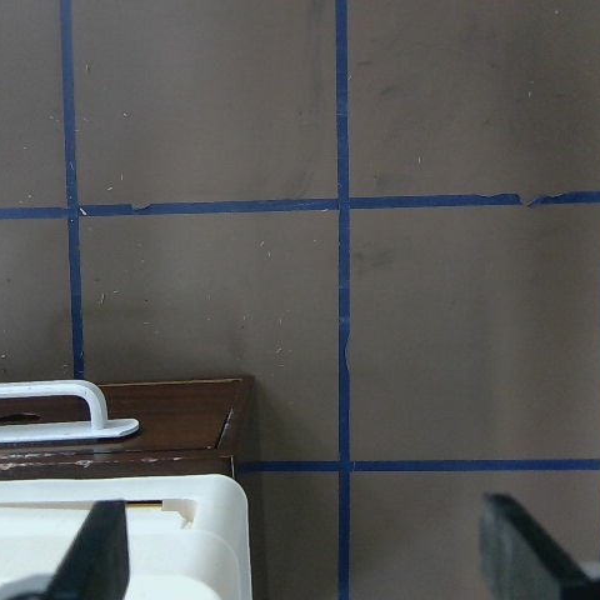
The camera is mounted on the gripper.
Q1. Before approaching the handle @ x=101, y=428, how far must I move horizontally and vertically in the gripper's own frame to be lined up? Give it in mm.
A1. Left by 121 millimetres, down by 55 millimetres.

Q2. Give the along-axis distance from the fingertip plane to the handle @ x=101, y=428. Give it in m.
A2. 0.237 metres.

